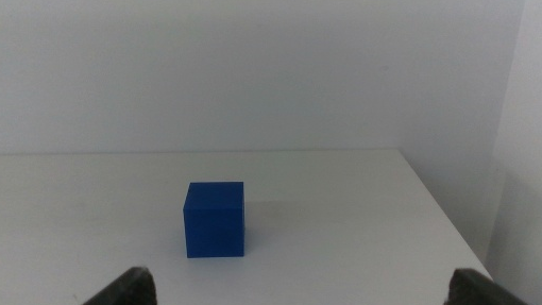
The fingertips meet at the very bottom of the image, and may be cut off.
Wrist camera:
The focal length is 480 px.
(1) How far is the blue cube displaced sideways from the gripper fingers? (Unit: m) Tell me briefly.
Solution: For the blue cube: 0.062 metres to the left.
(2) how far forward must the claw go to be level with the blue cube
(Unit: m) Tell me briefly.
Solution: 0.273 metres.
